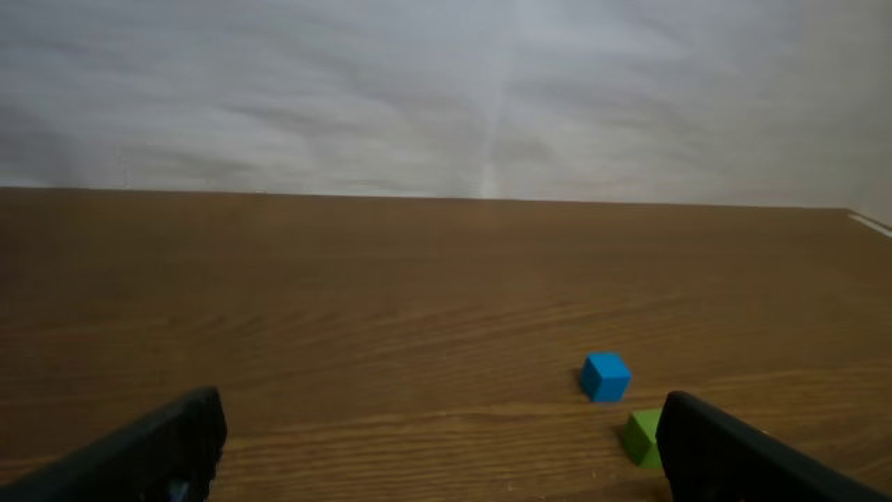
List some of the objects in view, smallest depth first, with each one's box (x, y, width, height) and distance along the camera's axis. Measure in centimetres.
1. green cube: [623, 409, 39, 60]; 30.6 cm
2. blue cube: [580, 353, 51, 49]; 34.4 cm

